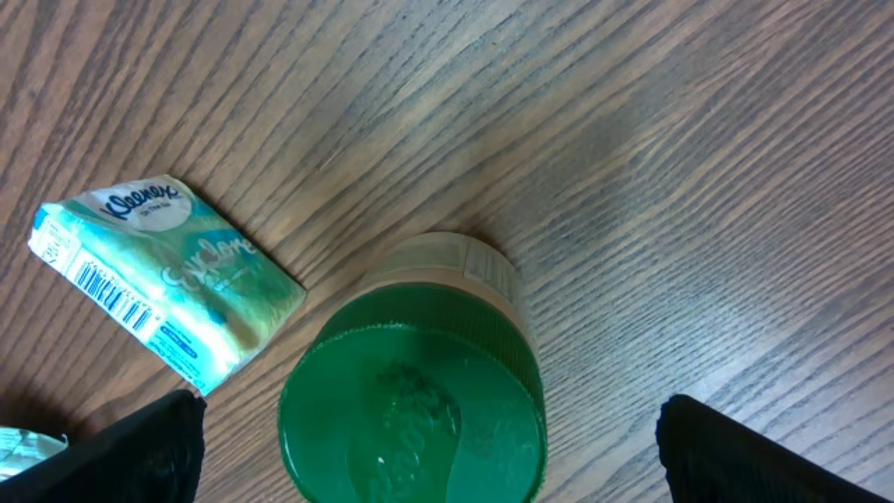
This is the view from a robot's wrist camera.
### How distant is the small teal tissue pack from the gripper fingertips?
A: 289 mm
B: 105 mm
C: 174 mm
B

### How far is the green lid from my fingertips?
10 mm

